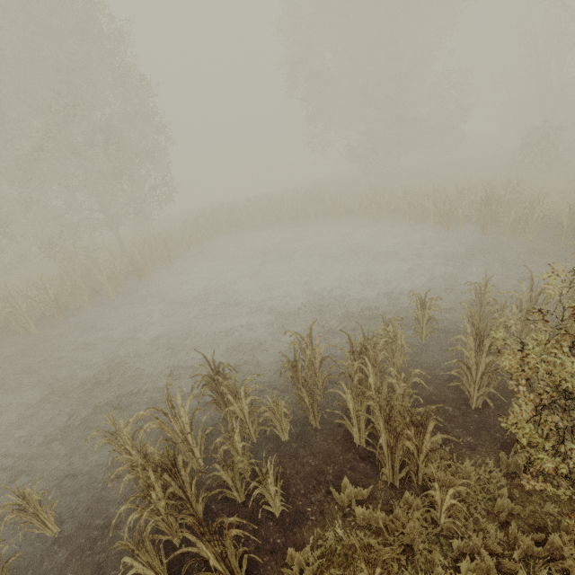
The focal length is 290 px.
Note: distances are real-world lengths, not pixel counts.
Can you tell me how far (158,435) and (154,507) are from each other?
2.54 m

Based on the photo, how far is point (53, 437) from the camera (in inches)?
270

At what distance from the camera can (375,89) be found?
24.1 metres

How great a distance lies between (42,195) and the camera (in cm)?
1694

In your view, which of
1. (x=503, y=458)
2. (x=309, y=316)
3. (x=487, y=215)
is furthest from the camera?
(x=487, y=215)

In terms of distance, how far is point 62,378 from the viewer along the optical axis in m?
8.94

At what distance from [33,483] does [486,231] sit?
16.6 metres

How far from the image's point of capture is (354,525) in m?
4.18

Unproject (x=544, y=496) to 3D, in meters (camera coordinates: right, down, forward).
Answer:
(3.62, 2.95, 4.06)

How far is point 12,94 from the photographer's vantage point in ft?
47.8

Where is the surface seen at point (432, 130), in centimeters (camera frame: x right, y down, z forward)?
(1352, -1460, 2678)

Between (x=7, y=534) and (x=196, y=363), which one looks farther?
(x=196, y=363)

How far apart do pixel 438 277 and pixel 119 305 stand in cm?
1360

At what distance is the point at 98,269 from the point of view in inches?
529

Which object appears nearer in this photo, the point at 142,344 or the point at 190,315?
the point at 142,344

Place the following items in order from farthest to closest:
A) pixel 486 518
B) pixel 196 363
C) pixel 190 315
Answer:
1. pixel 190 315
2. pixel 196 363
3. pixel 486 518

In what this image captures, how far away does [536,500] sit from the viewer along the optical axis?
4.02m

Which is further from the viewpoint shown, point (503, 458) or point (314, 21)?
point (314, 21)

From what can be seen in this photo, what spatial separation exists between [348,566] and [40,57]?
73.3ft

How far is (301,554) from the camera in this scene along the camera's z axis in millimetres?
3836

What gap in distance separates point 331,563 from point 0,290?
1758 centimetres
